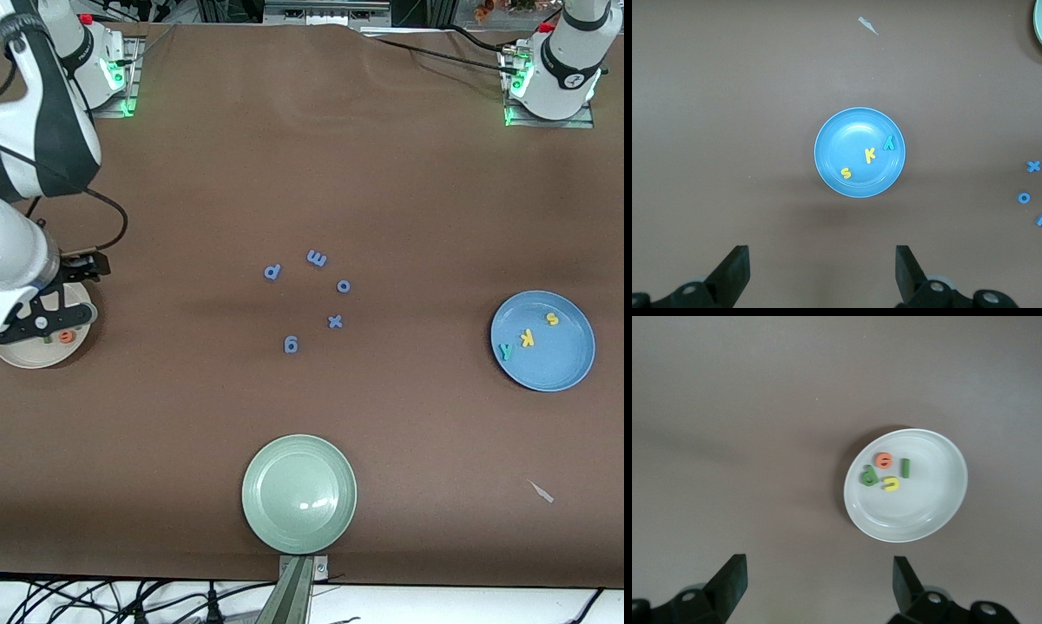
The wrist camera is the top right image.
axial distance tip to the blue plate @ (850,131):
39.6 cm
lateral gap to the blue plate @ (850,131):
right: 3.4 cm
